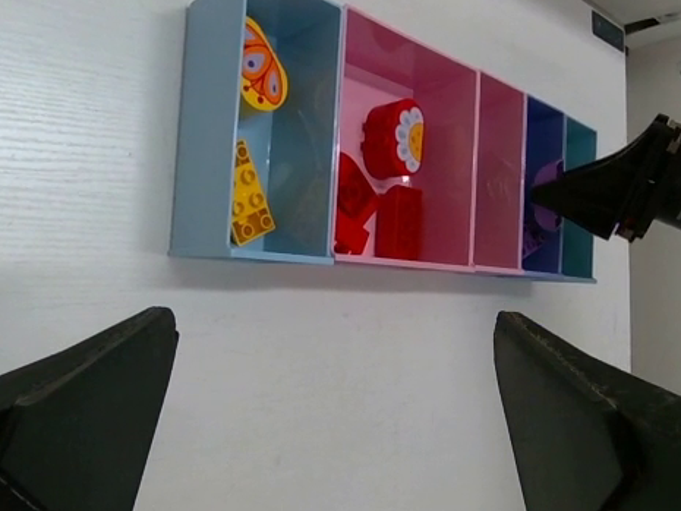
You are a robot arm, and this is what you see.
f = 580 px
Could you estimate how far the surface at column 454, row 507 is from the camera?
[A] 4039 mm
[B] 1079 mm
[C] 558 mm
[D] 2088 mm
[C]
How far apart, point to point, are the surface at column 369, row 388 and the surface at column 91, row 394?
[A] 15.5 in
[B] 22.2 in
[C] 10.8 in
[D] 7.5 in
[A]
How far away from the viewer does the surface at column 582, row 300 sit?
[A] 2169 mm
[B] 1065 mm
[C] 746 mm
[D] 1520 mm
[C]
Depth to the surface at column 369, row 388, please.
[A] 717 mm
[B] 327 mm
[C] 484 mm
[C]
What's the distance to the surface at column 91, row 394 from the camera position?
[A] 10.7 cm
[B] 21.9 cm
[A]
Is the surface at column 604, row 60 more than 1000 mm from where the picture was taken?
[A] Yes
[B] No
[B]
